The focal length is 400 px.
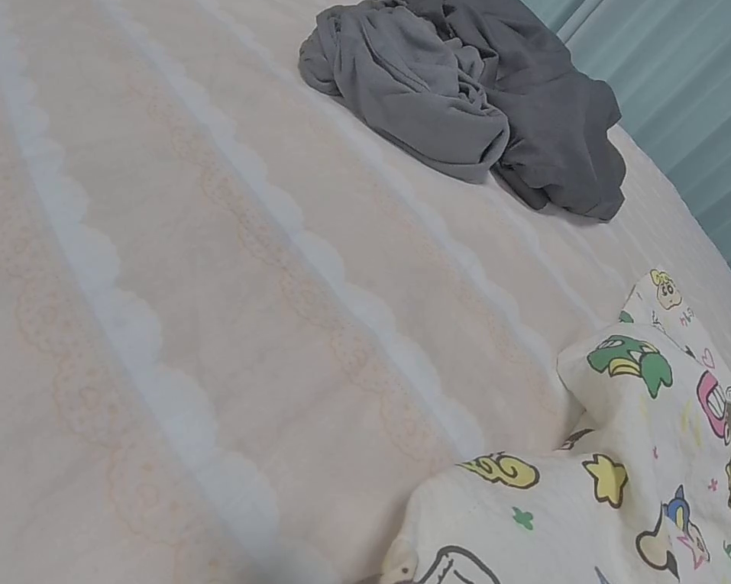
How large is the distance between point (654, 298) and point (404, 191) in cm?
26.3

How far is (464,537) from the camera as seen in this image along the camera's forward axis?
0.088m

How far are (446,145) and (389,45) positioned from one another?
7.4 cm

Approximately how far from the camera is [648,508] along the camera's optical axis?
10.7 centimetres

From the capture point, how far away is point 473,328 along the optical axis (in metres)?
0.174

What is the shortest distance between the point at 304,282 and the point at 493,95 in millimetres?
226

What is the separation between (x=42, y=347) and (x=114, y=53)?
0.183 meters

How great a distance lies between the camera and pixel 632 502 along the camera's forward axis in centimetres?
10.9

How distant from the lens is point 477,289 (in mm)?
193

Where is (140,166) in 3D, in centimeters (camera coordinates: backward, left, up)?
(-14.8, 8.8, 5.3)

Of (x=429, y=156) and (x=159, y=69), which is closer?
(x=159, y=69)

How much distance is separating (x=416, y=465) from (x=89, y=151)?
17.3 centimetres

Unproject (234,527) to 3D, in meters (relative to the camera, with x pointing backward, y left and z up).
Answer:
(-0.087, 0.035, -0.059)

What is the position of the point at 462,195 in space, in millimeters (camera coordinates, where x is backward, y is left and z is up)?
(-245, -59, 61)

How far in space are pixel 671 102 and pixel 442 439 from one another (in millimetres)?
1609

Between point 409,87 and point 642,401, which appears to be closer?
point 642,401

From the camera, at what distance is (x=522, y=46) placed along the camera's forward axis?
1.056 feet

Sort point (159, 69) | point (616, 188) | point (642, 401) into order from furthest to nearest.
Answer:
1. point (616, 188)
2. point (159, 69)
3. point (642, 401)

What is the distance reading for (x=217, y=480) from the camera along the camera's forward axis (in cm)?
9.3

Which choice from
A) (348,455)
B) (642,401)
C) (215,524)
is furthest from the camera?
(642,401)

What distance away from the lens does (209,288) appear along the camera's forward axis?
12.8 centimetres

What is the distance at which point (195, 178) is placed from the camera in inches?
6.15

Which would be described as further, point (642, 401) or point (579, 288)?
point (579, 288)
